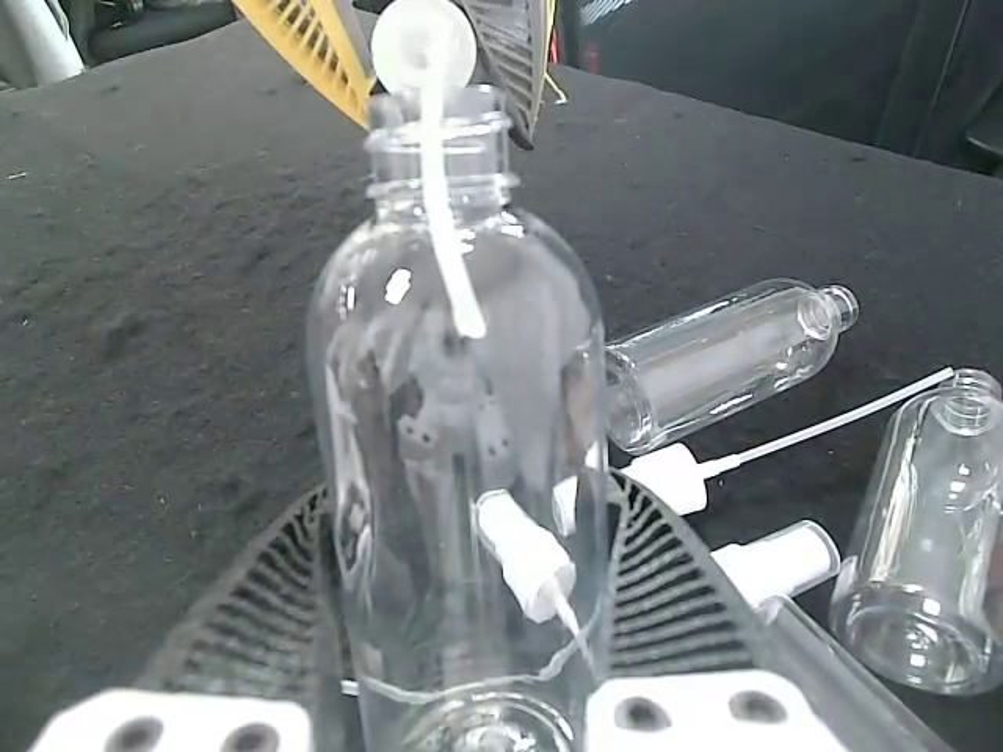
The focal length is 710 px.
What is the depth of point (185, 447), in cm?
27.6
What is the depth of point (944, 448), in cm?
22.4
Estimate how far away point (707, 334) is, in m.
0.251
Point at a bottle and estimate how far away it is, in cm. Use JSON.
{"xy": [712, 361], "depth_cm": 25.0}
